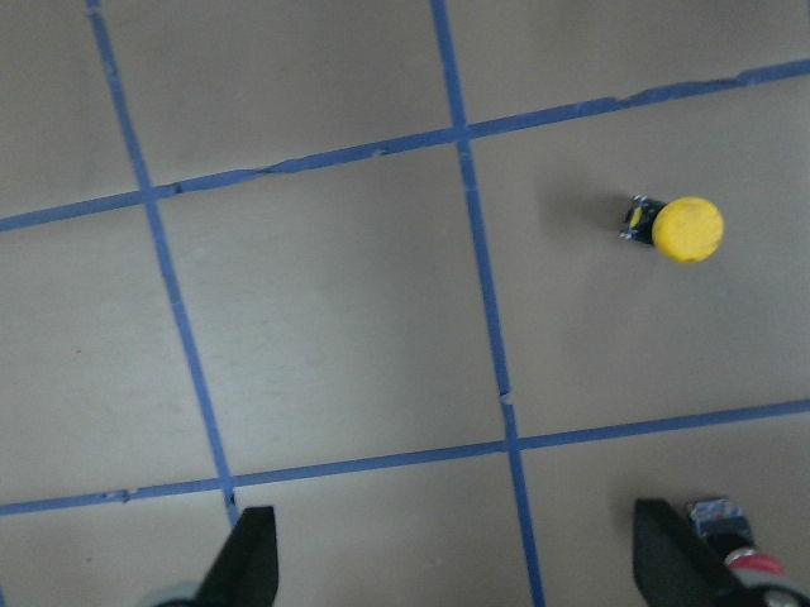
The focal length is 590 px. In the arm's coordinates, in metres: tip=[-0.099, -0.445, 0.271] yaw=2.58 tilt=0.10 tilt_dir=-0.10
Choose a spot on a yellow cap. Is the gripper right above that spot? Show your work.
Yellow cap: at (687, 228)
Where the gripper would land: (459, 326)
Gap right in the image ~ 0.131 m
Gap up in the image ~ 0.072 m
Image right, in the arm's axes = (cos(yaw), sin(yaw)) = (cos(2.58), sin(2.58)) = (-0.846, 0.533)
Image up, in the arm's axes = (-sin(yaw), cos(yaw)) = (-0.533, -0.846)
Move = gap right * image right + gap up * image up = 0.131 * (-0.846, 0.533) + 0.072 * (-0.533, -0.846) = (-0.149, 0.009) m
New position = tip + move = (-0.099, -0.445) + (-0.149, 0.009) = (-0.248, -0.436) m
Length of the move = sqrt((-0.149)**2 + 0.009**2) = 0.149 m
Lined up (within 0.02 m)? 0.149 >= 0.02, so no
